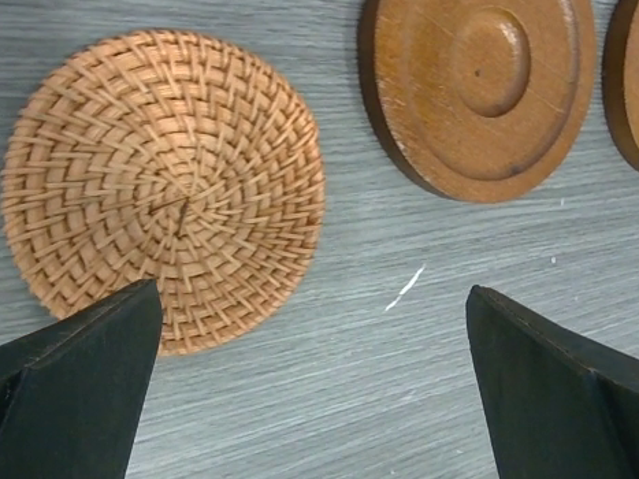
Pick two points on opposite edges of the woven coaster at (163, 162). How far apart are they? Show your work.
Real size ≈ 9.6 cm
Edge pixels: (13, 134), (316, 241)
Size in the image = √((316 - 13)² + (241 - 134)²) = 321 px
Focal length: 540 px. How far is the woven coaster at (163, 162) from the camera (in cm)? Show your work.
Depth = focal length · real size / size in the image = 540 · 9.6 / 321 = 16.1 cm
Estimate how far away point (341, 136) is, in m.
0.19
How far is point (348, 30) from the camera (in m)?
0.18
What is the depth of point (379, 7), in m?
0.18
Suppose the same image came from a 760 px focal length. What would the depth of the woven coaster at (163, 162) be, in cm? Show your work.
Depth = focal length · real size / size in the image = 760 · 9.6 / 321 = 22.7 cm
